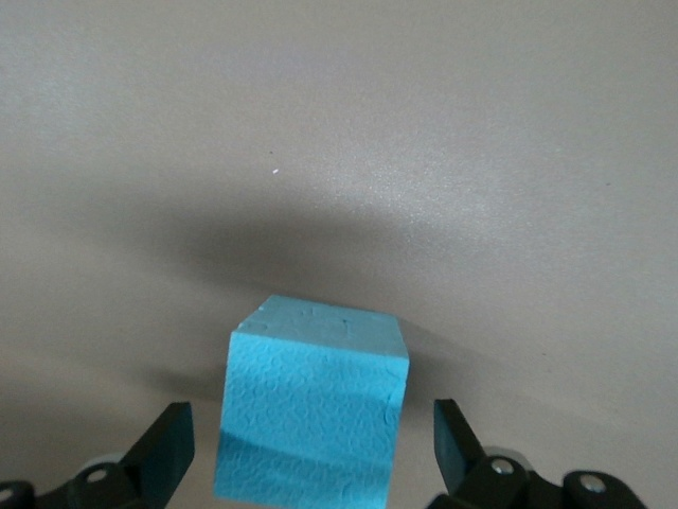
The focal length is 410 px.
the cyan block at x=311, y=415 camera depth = 13 cm.
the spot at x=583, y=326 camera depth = 18 cm.
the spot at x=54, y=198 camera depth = 18 cm.
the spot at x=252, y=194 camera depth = 18 cm.
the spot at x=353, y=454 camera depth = 13 cm.
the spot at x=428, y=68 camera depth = 17 cm.
